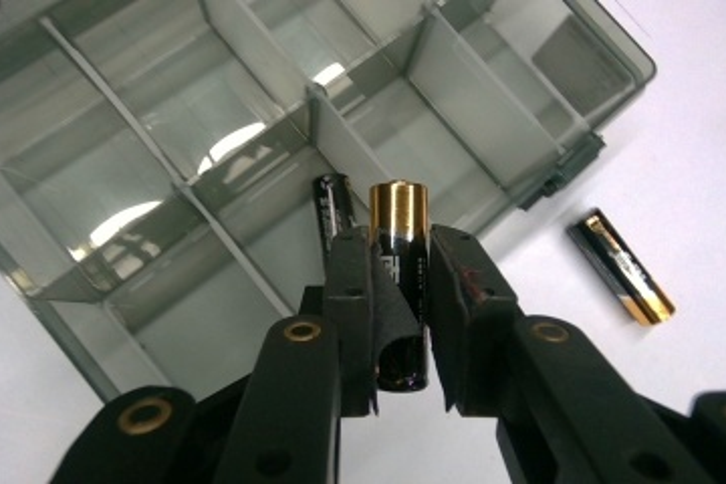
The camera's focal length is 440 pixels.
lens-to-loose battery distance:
6.5 inches
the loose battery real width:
0.5 inches
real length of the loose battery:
1.9 inches
